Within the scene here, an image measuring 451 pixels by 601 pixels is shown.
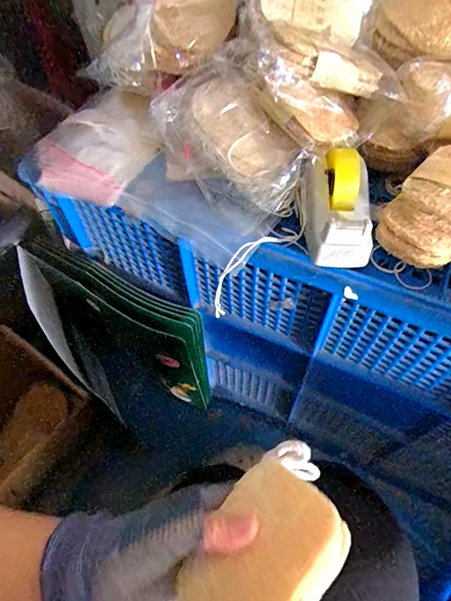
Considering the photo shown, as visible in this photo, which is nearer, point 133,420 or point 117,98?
point 117,98

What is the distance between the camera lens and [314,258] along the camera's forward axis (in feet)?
1.176

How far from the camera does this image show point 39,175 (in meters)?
0.428

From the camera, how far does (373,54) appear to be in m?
0.417

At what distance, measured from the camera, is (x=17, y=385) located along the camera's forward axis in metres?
0.678

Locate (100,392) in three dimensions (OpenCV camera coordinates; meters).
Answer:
(-0.233, 0.172, 0.747)

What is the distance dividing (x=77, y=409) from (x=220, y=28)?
0.640 metres

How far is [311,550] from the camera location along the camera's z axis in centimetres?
21.5

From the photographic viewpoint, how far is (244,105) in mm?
387

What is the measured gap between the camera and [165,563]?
0.775ft

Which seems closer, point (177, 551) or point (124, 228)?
point (177, 551)

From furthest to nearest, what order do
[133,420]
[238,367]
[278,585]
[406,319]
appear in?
[133,420] > [238,367] > [406,319] > [278,585]

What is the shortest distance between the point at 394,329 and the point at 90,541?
0.998 feet

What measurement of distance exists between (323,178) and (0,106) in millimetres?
698

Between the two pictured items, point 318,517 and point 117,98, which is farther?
point 117,98

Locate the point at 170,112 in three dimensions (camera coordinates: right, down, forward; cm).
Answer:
(-5.4, -18.3, 38.9)

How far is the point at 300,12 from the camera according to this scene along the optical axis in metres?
0.406

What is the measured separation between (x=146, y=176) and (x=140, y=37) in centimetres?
13.5

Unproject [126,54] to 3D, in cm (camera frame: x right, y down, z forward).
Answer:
(-10.4, -25.9, 42.2)

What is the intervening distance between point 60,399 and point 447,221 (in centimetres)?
66.7

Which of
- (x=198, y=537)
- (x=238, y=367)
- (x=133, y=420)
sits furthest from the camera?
(x=133, y=420)

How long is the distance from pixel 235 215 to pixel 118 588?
304 millimetres

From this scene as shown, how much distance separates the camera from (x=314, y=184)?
37.5 cm
